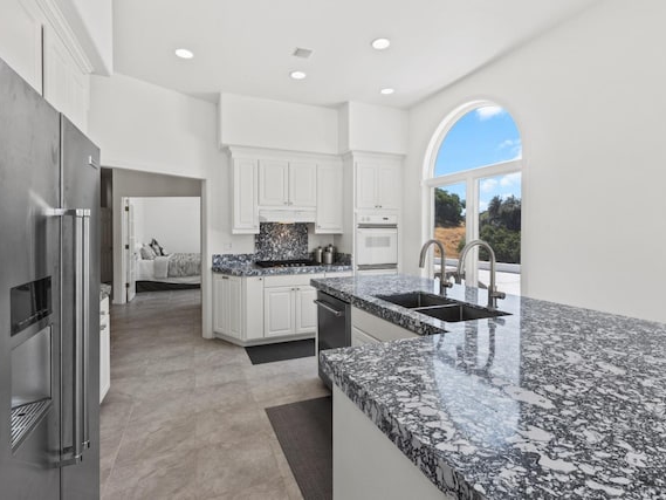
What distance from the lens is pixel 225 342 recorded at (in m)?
4.17

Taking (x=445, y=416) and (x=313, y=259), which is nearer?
(x=445, y=416)

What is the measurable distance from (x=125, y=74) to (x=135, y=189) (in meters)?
2.91

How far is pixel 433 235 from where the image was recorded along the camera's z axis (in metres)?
4.49

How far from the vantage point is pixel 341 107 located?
453 cm

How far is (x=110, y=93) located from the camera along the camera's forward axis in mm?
3425

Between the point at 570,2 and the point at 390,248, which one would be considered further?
the point at 390,248

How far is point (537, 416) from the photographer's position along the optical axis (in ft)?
2.27

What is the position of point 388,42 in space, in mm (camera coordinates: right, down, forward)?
(464, -1758, 3023)

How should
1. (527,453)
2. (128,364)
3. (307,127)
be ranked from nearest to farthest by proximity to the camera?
(527,453)
(128,364)
(307,127)

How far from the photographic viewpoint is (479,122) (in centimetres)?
381

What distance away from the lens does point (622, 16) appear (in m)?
2.45

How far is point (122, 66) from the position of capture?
10.9ft

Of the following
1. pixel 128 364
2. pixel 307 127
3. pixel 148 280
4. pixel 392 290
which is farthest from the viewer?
pixel 148 280

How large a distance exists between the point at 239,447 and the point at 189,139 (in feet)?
10.9

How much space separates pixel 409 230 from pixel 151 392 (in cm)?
341

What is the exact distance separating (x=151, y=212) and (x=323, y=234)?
19.4 feet

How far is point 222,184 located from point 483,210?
3016 millimetres

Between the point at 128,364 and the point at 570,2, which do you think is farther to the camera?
the point at 128,364

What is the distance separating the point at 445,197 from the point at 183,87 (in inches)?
126

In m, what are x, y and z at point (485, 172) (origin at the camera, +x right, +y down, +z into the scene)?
(1.55, -0.79, 3.66)

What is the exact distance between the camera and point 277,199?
4377 millimetres

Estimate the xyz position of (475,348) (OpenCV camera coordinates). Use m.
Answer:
(0.44, 0.30, 1.10)
